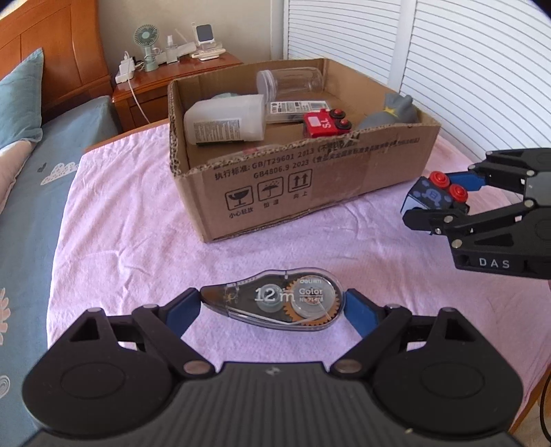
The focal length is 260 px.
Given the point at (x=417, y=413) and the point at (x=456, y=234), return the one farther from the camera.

The point at (x=456, y=234)

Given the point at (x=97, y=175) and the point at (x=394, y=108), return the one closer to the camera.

The point at (x=394, y=108)

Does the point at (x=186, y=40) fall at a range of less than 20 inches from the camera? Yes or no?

No

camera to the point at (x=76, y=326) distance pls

Approx. 2.7 inches

